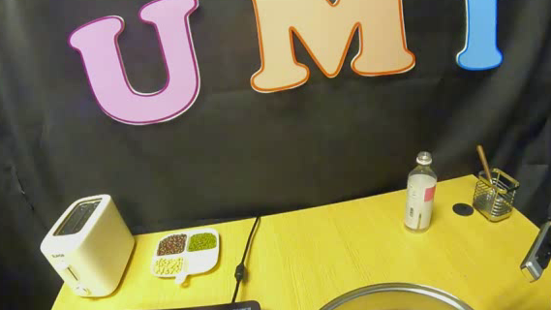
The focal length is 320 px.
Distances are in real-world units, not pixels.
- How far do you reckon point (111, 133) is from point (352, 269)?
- approx. 568 mm
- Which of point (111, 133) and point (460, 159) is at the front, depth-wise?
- point (111, 133)
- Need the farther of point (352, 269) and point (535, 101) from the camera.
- point (535, 101)
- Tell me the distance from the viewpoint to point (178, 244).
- approx. 612 mm
